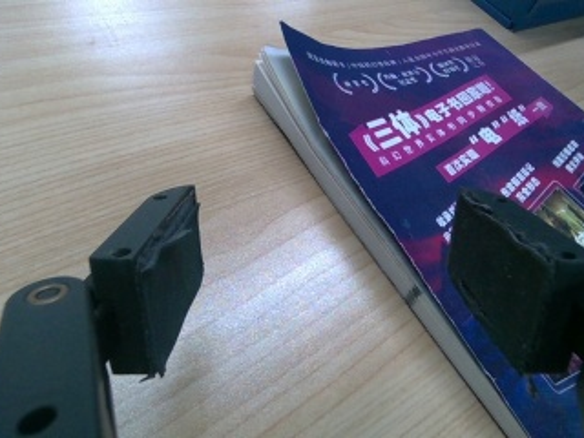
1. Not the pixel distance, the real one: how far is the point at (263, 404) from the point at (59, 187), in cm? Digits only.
11.2
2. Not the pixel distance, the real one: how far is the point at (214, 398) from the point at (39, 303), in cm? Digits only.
7.3
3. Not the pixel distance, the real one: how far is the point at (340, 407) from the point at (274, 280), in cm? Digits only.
4.9
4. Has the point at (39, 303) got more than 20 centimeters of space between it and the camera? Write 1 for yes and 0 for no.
0
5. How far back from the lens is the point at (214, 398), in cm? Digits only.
12.3
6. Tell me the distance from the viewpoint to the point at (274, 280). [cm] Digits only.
14.9
